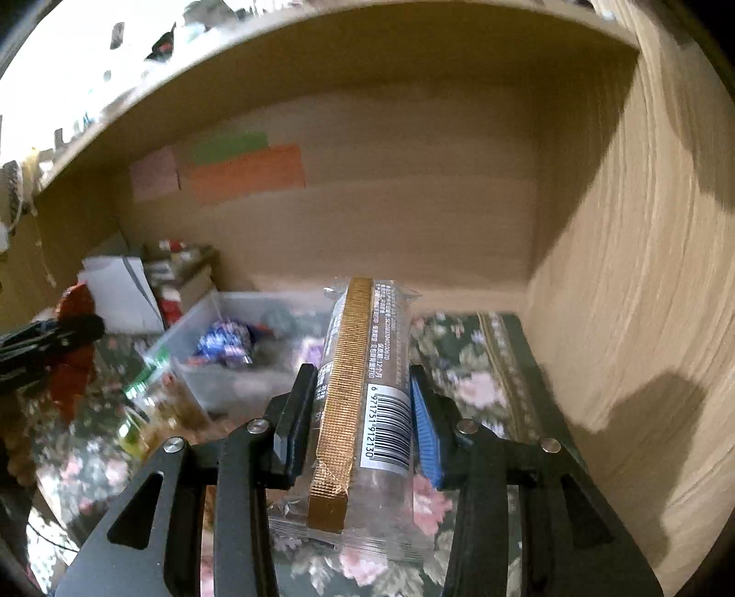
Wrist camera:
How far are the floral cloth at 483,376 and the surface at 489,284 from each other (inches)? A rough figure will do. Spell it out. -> six inches
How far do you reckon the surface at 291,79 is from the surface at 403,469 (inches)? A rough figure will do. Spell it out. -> fourteen inches
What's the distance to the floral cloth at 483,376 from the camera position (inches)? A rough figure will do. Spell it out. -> twelve inches
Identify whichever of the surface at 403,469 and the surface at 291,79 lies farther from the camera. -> the surface at 291,79
